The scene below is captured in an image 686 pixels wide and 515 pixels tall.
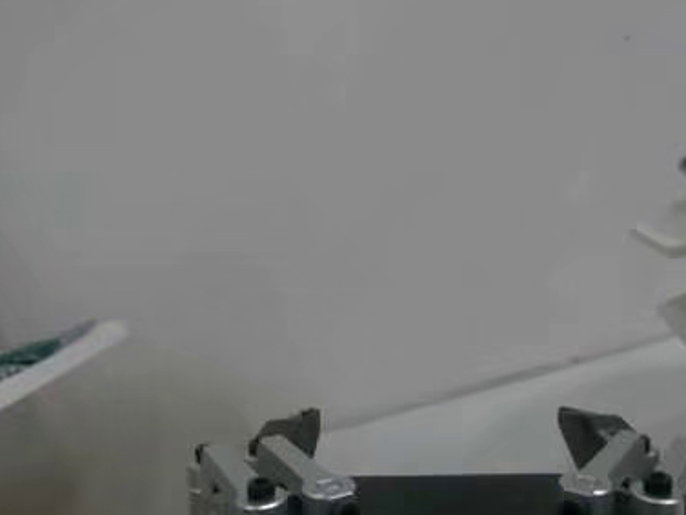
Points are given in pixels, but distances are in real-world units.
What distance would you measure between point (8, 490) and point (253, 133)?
22.99 inches

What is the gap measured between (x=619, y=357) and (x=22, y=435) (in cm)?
74.7

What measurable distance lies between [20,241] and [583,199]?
2.133 ft

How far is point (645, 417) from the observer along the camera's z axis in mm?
497

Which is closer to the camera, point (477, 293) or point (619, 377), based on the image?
point (619, 377)

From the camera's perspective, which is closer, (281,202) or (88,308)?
(281,202)

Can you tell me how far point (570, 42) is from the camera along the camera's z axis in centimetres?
58.9

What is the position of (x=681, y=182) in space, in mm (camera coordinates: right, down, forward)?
(356, -79, 595)

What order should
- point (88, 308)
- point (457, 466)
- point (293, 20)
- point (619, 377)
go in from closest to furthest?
point (457, 466)
point (619, 377)
point (293, 20)
point (88, 308)

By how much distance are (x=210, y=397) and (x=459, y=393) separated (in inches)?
11.98

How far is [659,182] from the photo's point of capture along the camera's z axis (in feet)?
1.97

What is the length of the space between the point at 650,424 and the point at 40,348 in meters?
0.53

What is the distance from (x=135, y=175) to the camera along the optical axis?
0.71 m

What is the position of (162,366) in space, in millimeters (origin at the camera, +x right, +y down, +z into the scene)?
(-216, 133, 751)

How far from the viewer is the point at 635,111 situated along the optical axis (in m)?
0.59

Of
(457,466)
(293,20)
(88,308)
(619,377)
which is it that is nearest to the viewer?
(457,466)

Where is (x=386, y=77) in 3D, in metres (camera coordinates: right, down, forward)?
(0.047, -0.188, 0.631)

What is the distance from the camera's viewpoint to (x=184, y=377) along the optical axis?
2.456 feet

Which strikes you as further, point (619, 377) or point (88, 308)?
point (88, 308)

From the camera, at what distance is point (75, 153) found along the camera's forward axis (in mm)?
715

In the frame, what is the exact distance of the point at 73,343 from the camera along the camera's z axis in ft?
1.81

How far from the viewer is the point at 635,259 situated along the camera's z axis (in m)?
0.62

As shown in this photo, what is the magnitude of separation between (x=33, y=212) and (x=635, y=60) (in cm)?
68.9
